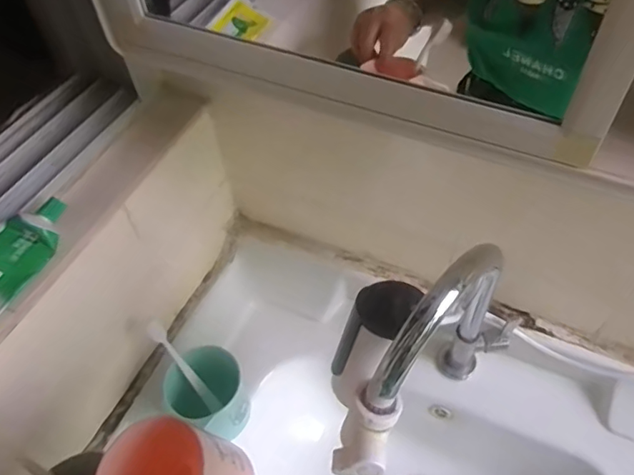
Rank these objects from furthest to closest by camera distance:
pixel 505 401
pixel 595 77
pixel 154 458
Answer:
pixel 505 401 > pixel 154 458 > pixel 595 77

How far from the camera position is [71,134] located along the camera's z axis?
0.597m

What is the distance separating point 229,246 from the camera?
814 mm

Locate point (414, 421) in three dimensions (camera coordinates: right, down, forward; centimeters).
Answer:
(14.6, 26.8, 79.7)

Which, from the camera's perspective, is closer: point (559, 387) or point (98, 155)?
point (98, 155)

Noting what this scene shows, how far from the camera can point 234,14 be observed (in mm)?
734

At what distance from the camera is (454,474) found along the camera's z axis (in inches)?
29.83

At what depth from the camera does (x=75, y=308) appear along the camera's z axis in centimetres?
55.6

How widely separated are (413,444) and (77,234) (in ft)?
1.761

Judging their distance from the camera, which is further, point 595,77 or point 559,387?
point 559,387

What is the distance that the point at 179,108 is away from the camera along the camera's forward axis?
0.641m

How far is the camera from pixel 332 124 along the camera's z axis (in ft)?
2.587

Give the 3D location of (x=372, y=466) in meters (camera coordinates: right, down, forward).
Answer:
(0.045, 0.178, 0.428)

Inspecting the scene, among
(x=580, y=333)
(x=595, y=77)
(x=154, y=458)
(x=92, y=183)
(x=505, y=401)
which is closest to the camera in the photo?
(x=595, y=77)

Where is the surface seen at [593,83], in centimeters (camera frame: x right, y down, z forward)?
(16.1, -8.9, 29.7)

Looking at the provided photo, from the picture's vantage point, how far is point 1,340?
484 mm

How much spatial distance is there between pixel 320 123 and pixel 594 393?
0.525 meters

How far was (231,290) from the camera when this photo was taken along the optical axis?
793 millimetres

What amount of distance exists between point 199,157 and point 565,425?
592 millimetres

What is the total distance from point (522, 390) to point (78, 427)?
1.816ft

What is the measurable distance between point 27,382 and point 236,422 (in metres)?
0.236

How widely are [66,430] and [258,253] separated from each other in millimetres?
324

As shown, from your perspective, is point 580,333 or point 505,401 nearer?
point 580,333
